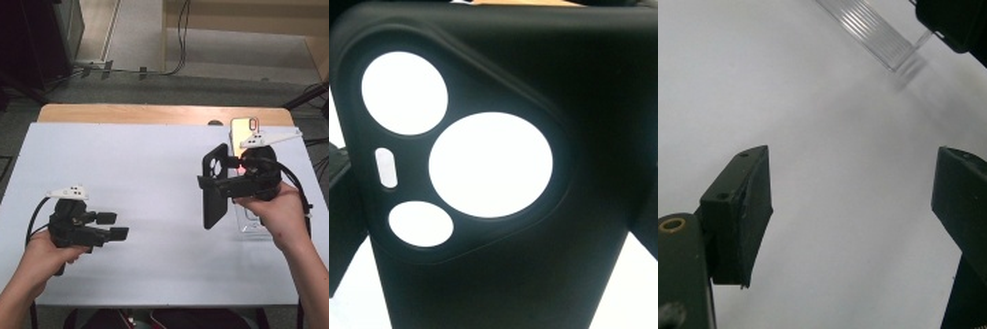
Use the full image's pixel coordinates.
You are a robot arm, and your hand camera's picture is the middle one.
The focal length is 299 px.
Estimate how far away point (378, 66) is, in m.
0.06
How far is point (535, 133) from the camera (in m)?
0.07
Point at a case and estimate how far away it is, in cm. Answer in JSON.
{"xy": [511, 170], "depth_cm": 7.5}
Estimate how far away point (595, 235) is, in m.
0.09
